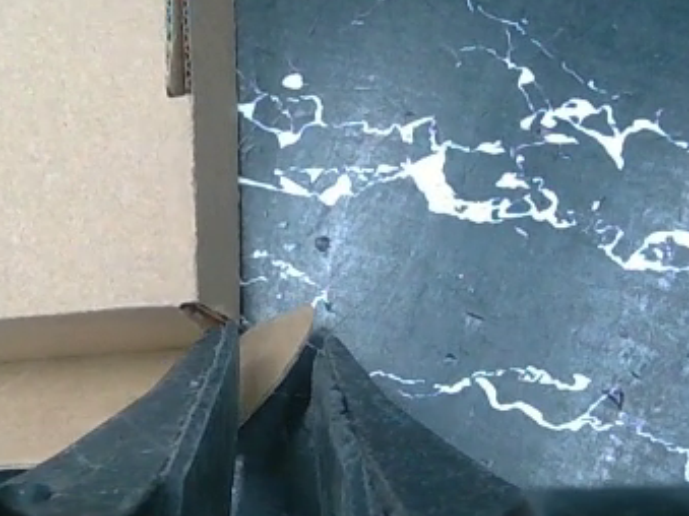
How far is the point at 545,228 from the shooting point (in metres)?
0.170

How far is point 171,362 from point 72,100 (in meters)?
0.055

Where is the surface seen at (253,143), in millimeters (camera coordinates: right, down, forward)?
(-21, -26, 180)

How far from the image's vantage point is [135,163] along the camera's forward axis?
0.478 feet

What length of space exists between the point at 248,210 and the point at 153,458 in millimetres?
96

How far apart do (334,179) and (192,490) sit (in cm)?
10.6

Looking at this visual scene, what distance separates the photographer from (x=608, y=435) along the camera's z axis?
0.521 ft

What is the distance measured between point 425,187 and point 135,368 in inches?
2.83

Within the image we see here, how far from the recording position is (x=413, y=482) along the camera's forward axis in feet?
0.267

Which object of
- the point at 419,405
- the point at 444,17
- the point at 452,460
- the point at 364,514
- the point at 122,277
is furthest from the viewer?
the point at 444,17

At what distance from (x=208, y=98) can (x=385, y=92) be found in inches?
1.66

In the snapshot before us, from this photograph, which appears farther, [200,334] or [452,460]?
[200,334]

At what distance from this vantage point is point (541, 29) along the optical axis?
0.593 feet

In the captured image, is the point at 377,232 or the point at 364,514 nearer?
the point at 364,514

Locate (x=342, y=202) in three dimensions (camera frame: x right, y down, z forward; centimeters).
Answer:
(-0.1, -1.2, 17.5)

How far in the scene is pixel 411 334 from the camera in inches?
6.57

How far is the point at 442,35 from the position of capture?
182 millimetres

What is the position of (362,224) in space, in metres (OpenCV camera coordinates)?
(0.004, -0.007, 0.173)

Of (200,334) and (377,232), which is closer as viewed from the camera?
(200,334)

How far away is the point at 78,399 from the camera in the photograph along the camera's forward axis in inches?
5.97

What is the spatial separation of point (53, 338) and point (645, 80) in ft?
0.440

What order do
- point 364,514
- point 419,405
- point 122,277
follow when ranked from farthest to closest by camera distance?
1. point 419,405
2. point 122,277
3. point 364,514

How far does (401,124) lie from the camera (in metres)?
0.178
